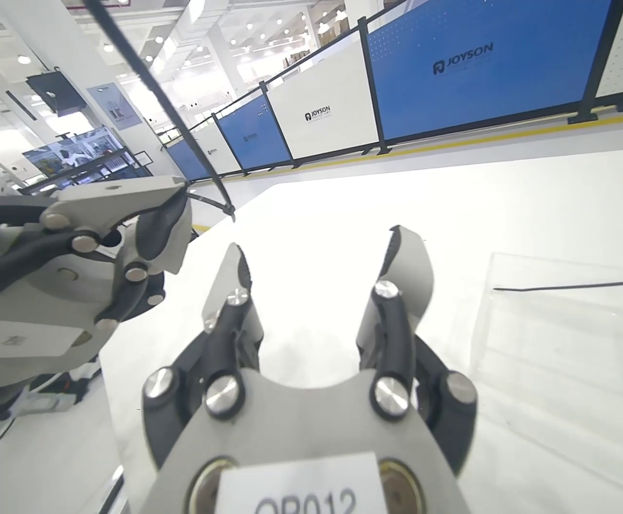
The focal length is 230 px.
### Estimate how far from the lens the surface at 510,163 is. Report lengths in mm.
That's 344 mm.

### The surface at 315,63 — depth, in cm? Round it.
I'd estimate 223 cm.

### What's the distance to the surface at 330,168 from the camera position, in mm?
Around 2567 mm.

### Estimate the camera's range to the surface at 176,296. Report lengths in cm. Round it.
It's about 40 cm away.

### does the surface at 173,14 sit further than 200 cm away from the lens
yes

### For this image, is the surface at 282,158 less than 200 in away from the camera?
yes

